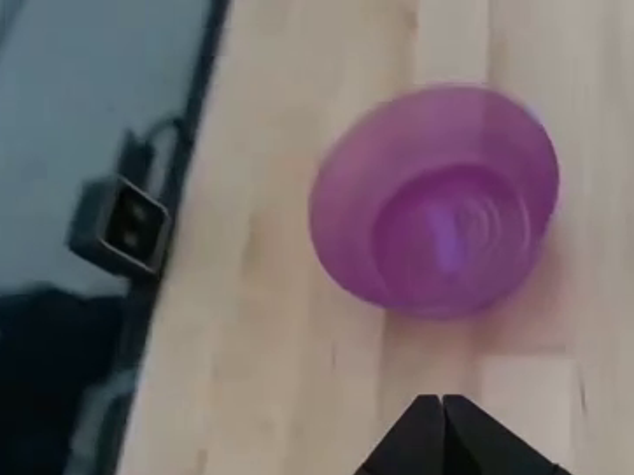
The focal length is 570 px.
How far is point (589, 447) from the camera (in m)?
0.243
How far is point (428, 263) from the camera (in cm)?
29.1
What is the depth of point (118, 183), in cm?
31.6
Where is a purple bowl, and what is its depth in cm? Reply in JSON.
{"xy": [435, 190], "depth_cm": 30.4}
